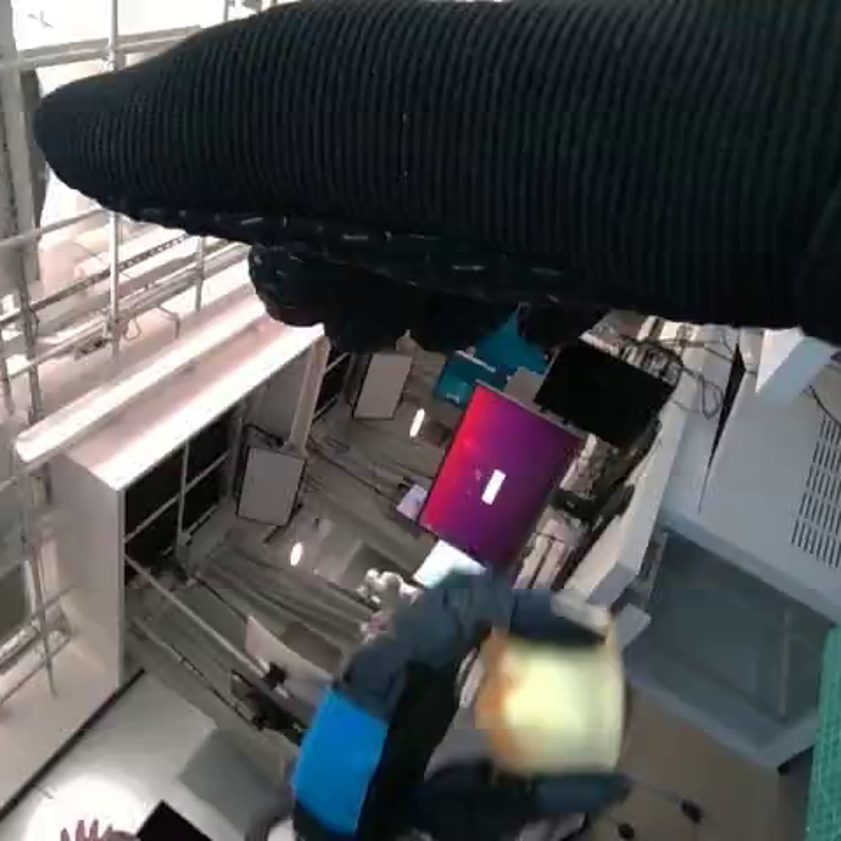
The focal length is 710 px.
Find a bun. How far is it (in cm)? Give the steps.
Location: (552, 703)
Edge pixels: (546, 643), (552, 772)
Span in the image = √((552 - 546)² + (772 - 643)²) = 129 px
True span ≈ 4.8 cm
Distance from the camera = focal length · true span / span in the image = 710 · 4.8 / 129 = 26.4 cm
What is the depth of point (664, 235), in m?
0.08
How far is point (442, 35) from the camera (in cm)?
7.9
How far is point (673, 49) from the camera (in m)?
0.07
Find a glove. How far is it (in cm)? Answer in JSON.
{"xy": [544, 167], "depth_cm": 7.7}
